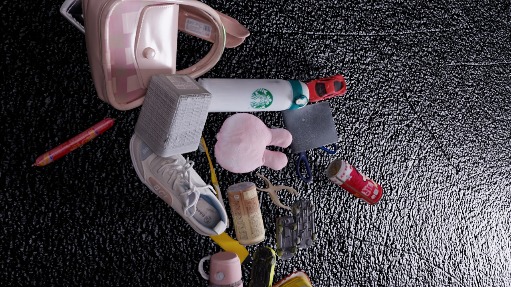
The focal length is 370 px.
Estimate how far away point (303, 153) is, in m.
0.802
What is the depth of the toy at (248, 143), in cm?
73.7
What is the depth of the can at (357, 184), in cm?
83.4
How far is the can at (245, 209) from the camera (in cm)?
73.1
